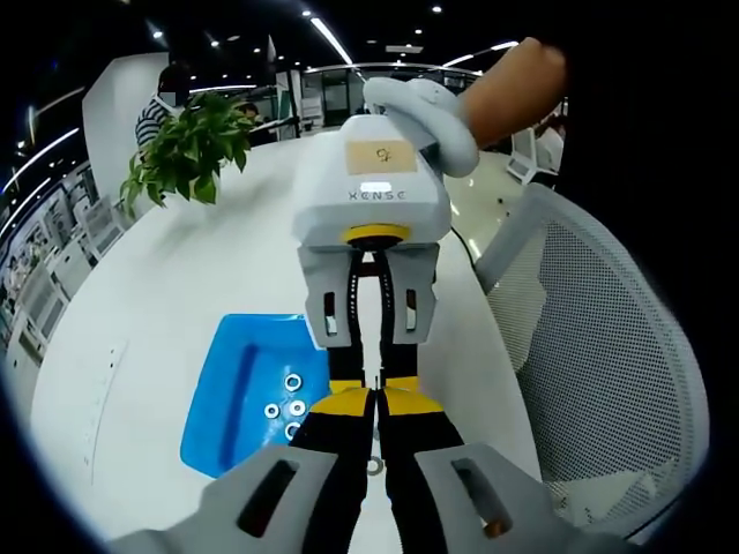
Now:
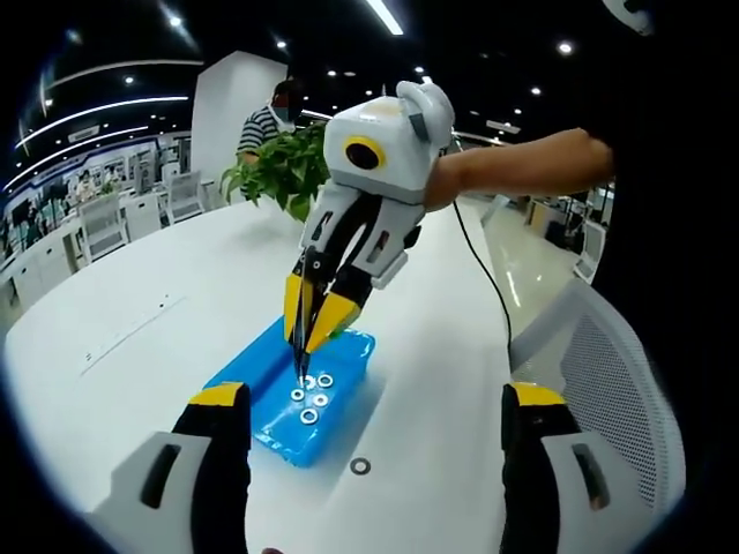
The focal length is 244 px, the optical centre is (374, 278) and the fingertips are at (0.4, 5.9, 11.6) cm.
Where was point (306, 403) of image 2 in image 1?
[285, 417]
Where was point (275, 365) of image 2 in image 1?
[237, 383]
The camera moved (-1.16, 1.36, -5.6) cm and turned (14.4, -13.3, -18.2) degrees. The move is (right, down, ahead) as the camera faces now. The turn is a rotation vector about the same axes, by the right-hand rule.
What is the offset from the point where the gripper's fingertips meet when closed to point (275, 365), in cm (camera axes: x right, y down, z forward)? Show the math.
Same point in image 1: (237, 383)
Lens distortion: large, but it mostly cancels out here
Without the rotation = (237, 383) rotated by (-14.4, 13.3, 18.2) degrees = (257, 404)
Shift in y = 404 - 365 = 39 px
Pixels from centre = 404 - 278 = 126 px
Depth = (focal length × move down - pixels from centre × move ahead) / shift = (244 × 1.36 - 126 × (-5.6)) / 39 = (331.84 - (-705.6)) / 39 = 1037.44 / 39 = 26.6 cm
Right of the camera ≈ -12.1 cm
Down from the camera ≈ 10.6 cm
From the fingertips = (right, down, depth) - fingertips = (-12.1, 10.6, 26.6) - (0.4, 5.9, 11.6) = (-12.5, 4.7, 15.0) cm
Between the fingers? no
